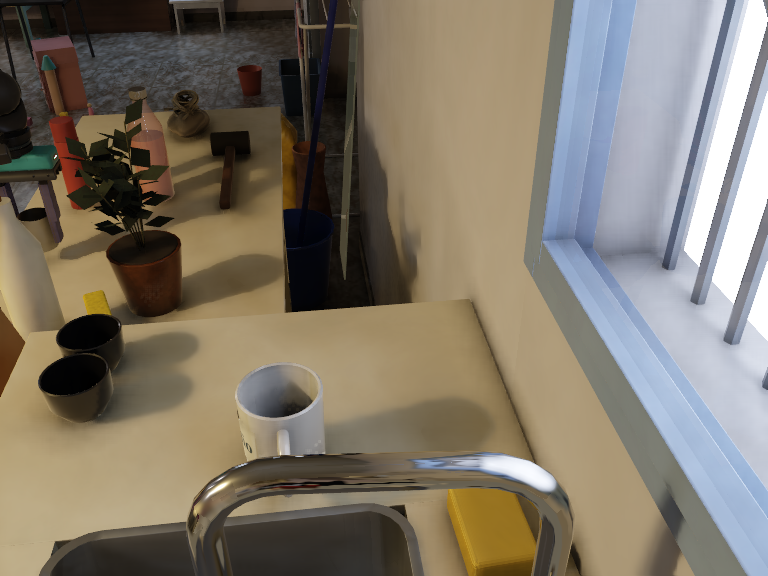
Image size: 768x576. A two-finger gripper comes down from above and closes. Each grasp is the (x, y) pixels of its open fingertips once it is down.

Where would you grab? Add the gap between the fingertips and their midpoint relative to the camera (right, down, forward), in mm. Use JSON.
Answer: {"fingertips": [[53, 357], [122, 366]], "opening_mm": 86, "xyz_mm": [-341, 85, 833]}

